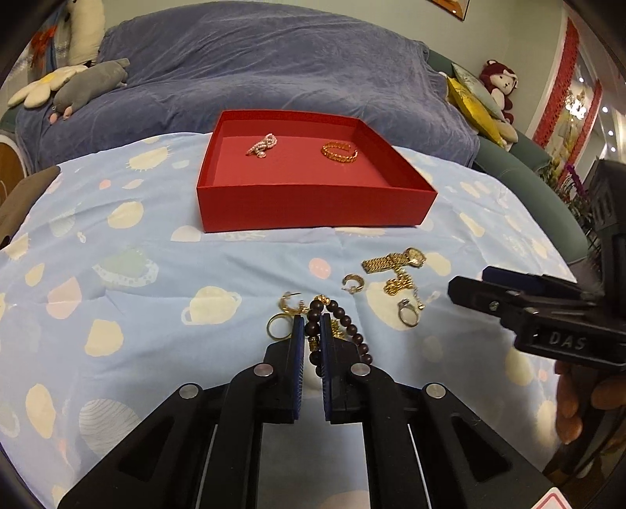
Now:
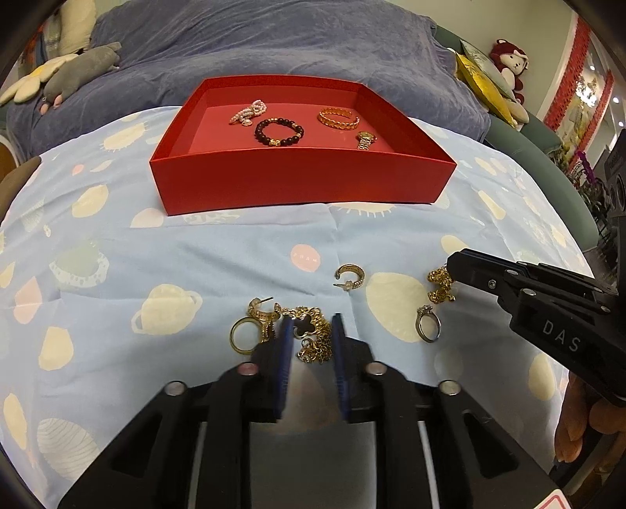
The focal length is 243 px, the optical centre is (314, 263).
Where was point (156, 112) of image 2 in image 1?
[175, 136]
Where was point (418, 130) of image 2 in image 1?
[407, 164]
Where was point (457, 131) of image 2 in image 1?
[446, 156]
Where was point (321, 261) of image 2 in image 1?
[331, 271]
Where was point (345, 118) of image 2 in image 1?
[345, 151]
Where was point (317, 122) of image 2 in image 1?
[321, 156]
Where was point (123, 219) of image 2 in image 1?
[163, 233]
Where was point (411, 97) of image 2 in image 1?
[404, 124]
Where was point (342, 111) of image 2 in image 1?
[342, 144]
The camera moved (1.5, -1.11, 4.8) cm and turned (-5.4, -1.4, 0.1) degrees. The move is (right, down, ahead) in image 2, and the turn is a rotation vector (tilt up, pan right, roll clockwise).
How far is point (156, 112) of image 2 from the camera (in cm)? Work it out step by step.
Same point in image 1: (175, 136)
Lens distortion: too large to triangulate
Depth by eye: about 25.9 cm
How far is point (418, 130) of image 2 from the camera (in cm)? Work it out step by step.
Same point in image 1: (407, 164)
Lens distortion: too large to triangulate
Depth by eye: about 21.2 cm
